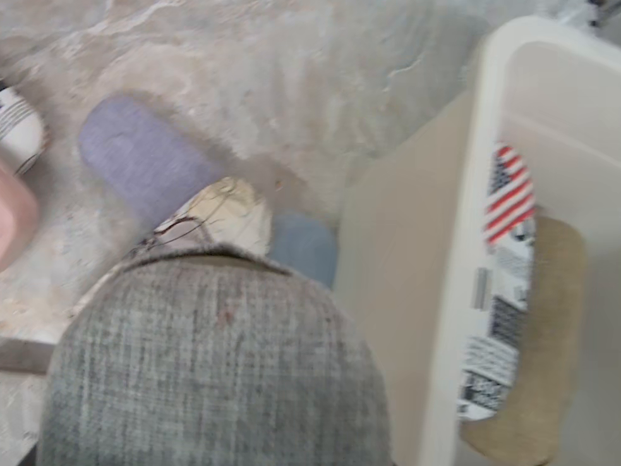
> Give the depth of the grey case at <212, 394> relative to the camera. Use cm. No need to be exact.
Around 6 cm.
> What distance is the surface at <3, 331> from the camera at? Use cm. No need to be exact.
Around 26 cm.
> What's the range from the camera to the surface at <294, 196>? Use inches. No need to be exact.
Around 15 in.
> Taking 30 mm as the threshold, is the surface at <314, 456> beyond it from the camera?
Yes.
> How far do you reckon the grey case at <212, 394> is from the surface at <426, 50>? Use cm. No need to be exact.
Around 47 cm.
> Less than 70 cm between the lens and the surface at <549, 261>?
Yes.
